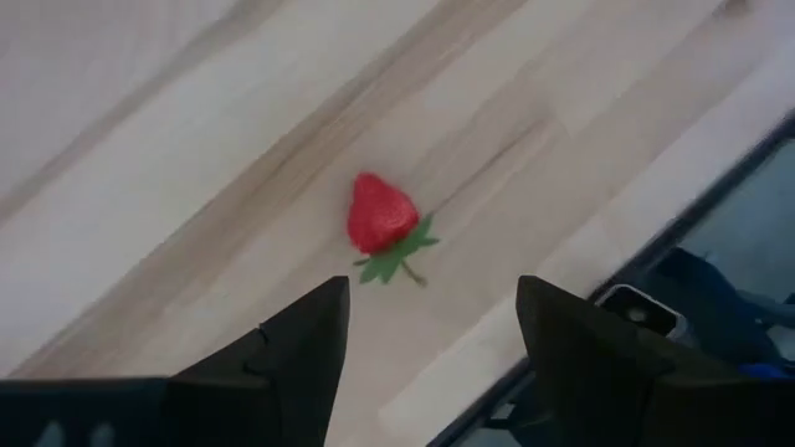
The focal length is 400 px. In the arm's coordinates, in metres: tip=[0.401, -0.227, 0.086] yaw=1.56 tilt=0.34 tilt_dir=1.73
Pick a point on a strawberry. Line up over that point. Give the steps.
Strawberry: at (380, 217)
Where the gripper would land: (378, 234)
Offset right in the image: about 0.001 m
Offset up in the image: about 0.007 m
Image right, in the arm's axes = (cos(yaw), sin(yaw)) = (cos(1.56), sin(1.56)) = (0.011, 1.000)
Image up, in the arm's axes = (-sin(yaw), cos(yaw)) = (-1.000, 0.011)
Move = offset right * image right + offset up * image up = 0.001 * (0.011, 1.000) + 0.007 * (-1.000, 0.011) = (-0.007, 0.001) m
Target = tip + move = (0.401, -0.227) + (-0.007, 0.001) = (0.394, -0.226) m
Length of the move = sqrt((-0.007)^2 + 0.001^2) = 0.007 m
Lined up before moving (within 0.02 m)? 0.007 < 0.02, so yes
